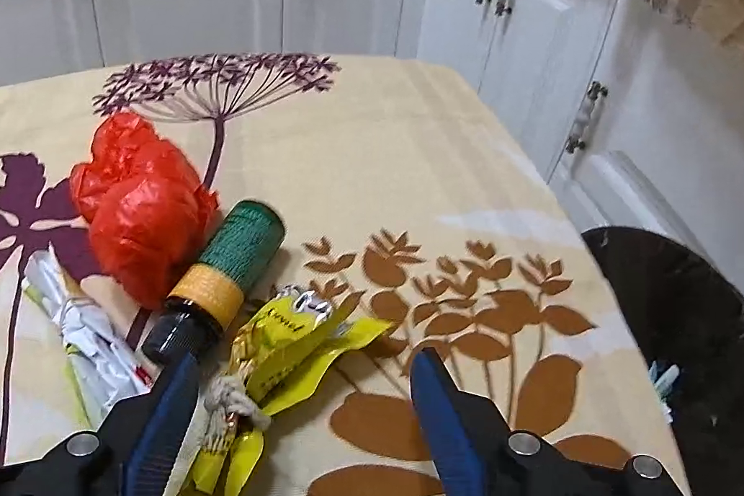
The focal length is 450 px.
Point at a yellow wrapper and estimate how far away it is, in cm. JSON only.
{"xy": [274, 358], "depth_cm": 12.9}
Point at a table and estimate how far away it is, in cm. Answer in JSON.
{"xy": [449, 157], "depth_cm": 23.4}
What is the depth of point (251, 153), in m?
0.23
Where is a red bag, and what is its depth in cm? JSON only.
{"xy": [140, 205], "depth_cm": 14.1}
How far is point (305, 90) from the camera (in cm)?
28.0
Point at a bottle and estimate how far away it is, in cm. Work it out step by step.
Position in the image: (225, 272)
Edge pixels: (189, 269), (241, 304)
Size in the image = √((241 - 189)² + (304 - 269)²) = 63 px
Real size ≈ 2.1 cm
Distance from the camera = focal length · real size / size in the image = 450 · 2.1 / 63 = 15.0 cm
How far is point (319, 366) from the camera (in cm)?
13.7
